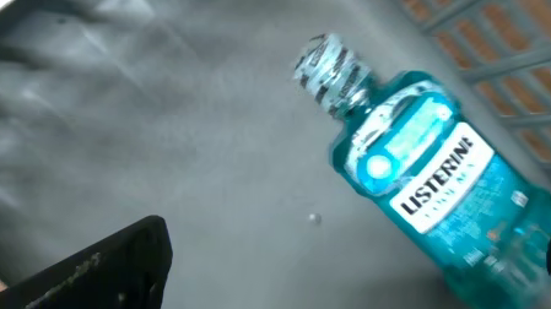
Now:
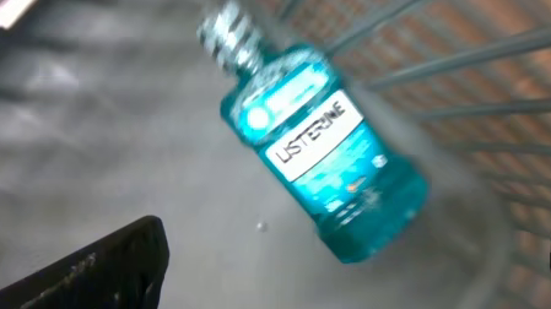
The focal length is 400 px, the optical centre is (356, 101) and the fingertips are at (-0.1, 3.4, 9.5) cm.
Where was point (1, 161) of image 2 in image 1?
[60, 81]
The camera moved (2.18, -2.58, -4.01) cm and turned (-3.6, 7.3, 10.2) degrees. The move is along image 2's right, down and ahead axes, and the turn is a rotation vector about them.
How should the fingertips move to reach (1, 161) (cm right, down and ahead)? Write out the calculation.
Match in image 1: (60, 81)
Lens distortion: small
Without the rotation = (60, 81) rotated by (3.6, -7.3, -10.2) degrees = (-29, 116)
Disparity in y = 116 - 161 = -45 px
Pixels from centre = 116 - 101 = 15 px
Depth = (focal length * move down - pixels from centre * move ahead) / disparity = (400 * (-2.58) - 15 * (-4.01)) / (-45) = (-1032 - (-60.15)) / (-45) = -971.85 / (-45) = 21.6 cm
Right of the camera ≈ -19.4 cm
Down from the camera ≈ 3.3 cm
From the fingertips = (right, down, depth) - fingertips = (-19.4, 3.3, 21.6) - (-0.1, 3.4, 9.5) = (-19.3, -0.1, 12.1) cm
Between the fingers? no
